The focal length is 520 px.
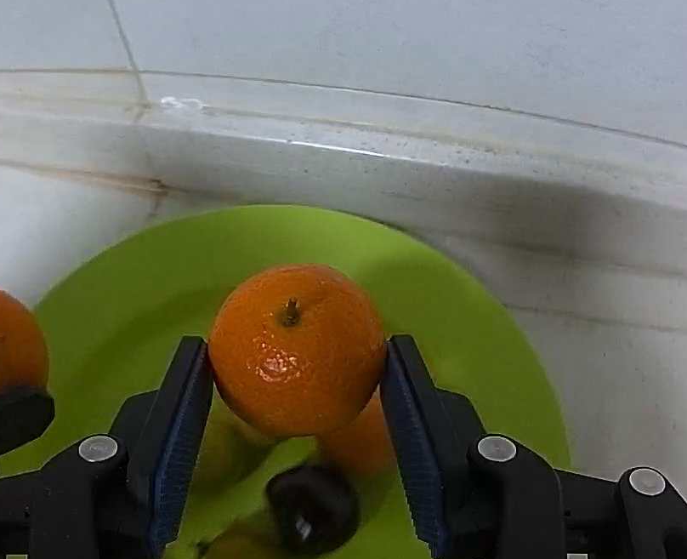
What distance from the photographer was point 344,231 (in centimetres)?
20.9

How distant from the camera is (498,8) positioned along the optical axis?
14.8cm

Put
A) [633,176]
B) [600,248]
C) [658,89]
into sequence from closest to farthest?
[658,89]
[633,176]
[600,248]

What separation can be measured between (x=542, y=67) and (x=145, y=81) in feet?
0.549

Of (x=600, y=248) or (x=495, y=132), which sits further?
(x=600, y=248)

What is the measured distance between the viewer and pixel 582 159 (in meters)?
0.188

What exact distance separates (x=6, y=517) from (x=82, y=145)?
8.86 inches

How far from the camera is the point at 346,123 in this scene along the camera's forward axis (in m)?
0.205

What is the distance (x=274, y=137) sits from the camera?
0.208 meters

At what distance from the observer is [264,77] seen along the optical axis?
19.7 centimetres

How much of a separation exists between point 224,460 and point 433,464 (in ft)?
0.330

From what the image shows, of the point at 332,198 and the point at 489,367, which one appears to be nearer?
the point at 489,367

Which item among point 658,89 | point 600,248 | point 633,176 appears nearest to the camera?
point 658,89

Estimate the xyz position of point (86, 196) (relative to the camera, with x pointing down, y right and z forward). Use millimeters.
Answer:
(-42, -136, 252)

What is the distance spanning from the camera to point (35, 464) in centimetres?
16.7

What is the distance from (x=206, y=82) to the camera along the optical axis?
0.205 meters

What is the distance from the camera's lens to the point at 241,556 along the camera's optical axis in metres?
0.140

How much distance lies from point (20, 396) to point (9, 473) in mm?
82

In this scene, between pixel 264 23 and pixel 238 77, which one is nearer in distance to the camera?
pixel 264 23

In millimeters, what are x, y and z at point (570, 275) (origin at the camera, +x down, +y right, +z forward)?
(1, 101, 217)

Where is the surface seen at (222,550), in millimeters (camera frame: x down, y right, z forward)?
(83, -34, 141)

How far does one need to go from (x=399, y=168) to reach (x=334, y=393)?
4.94 inches

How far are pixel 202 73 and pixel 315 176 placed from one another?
0.214ft
